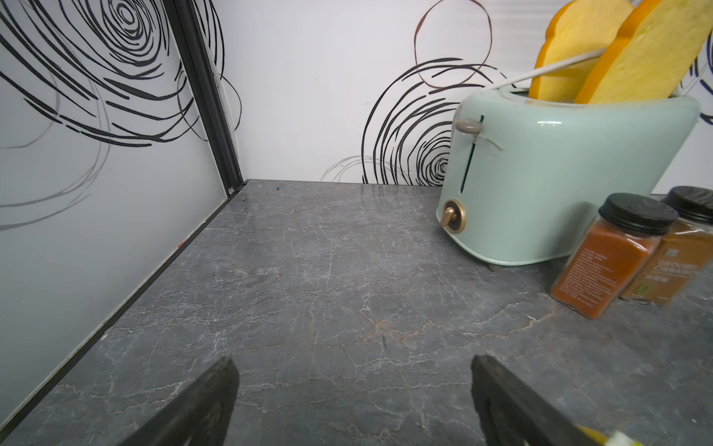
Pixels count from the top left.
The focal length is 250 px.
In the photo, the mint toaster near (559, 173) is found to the right of the gripper.
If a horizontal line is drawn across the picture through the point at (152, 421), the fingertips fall above it.
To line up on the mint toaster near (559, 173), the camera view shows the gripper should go up.
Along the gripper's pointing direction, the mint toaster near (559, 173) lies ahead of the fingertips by 15.0 centimeters.
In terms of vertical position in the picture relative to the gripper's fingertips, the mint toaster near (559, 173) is further up.
